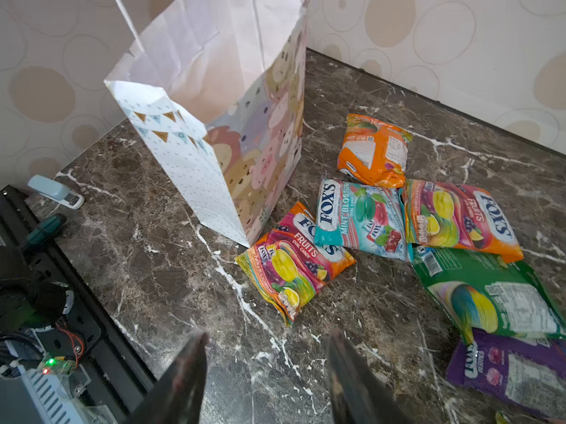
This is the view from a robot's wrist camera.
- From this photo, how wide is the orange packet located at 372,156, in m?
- The physical width of the orange packet located at 372,156 comes out to 0.113 m.
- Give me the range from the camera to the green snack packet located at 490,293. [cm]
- The z-distance from the camera to the green snack packet located at 490,293 is 30.5 cm.
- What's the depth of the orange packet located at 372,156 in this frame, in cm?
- From the viewpoint of this photo, the orange packet located at 372,156 is 41.8 cm away.
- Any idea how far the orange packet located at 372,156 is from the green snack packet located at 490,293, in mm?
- Straight-line distance, the orange packet located at 372,156 to the green snack packet located at 490,293: 243 mm.
